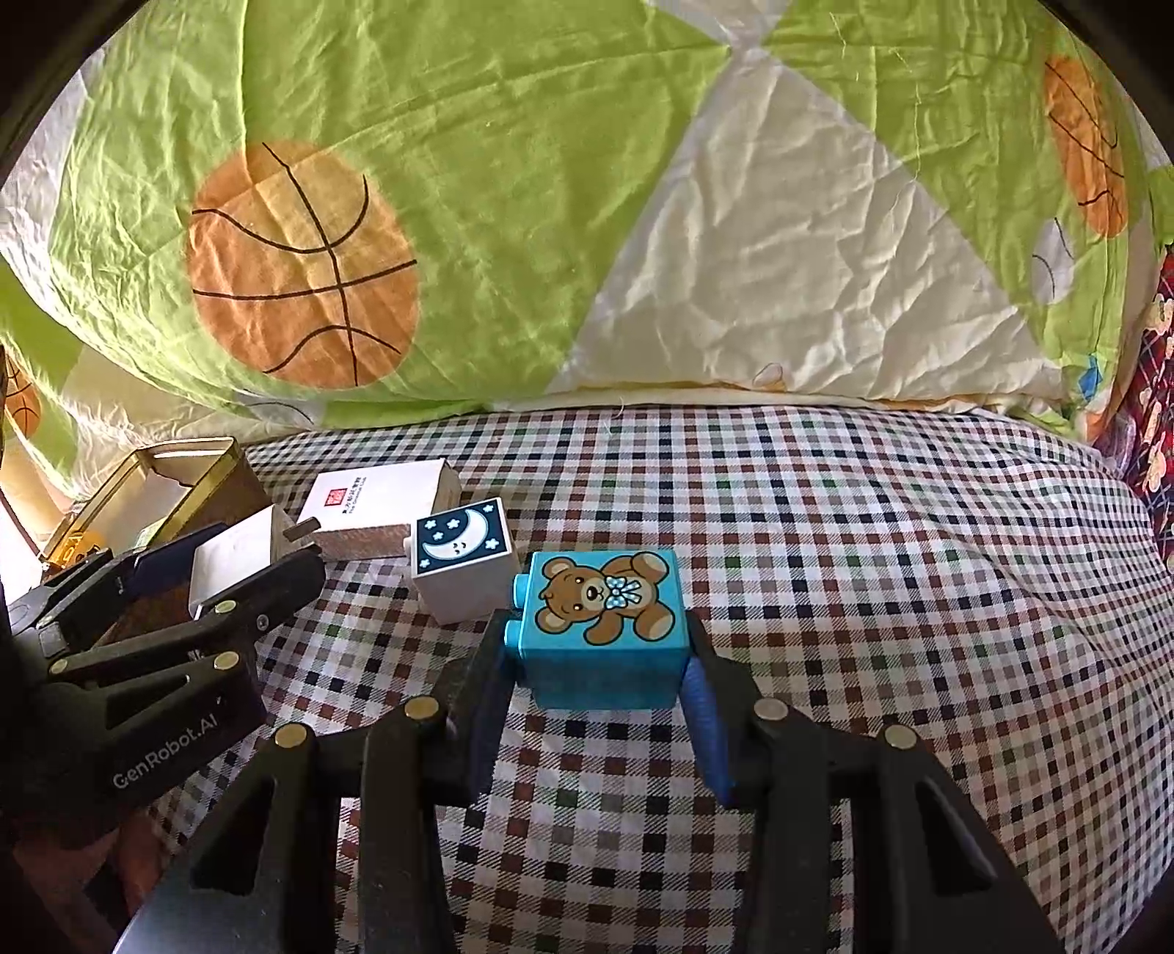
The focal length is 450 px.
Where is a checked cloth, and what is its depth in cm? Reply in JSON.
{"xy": [955, 577], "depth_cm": 15.2}
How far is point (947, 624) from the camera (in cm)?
13.9
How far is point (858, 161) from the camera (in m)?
0.143
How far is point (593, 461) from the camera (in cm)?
23.5
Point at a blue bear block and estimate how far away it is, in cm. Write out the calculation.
Location: (601, 634)
Opposite edges: (505, 631), (686, 629)
Apparent span = √((686 − 505)² + (631 − 629)²) = 181 px
Actual span ≈ 4.2 cm
Distance = focal length × actual span / apparent span = 450 × 4.2 / 181 = 10.4 cm
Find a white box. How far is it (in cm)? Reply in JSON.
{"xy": [365, 508], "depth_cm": 18.3}
